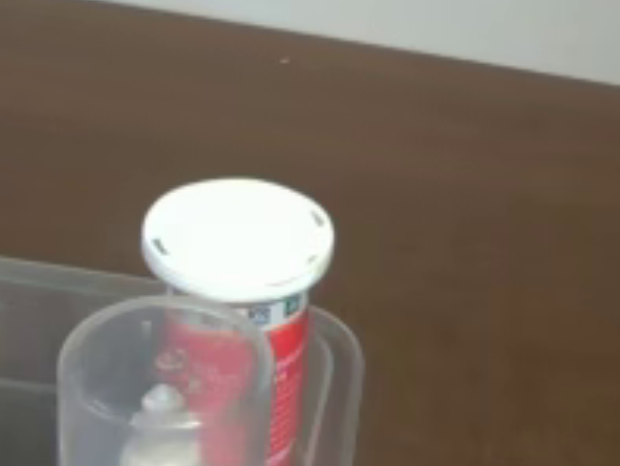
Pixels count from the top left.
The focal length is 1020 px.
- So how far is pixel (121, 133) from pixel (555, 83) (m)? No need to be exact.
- 0.25 m
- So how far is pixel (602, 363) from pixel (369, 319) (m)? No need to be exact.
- 0.09 m
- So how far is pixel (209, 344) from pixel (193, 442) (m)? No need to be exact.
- 0.02 m
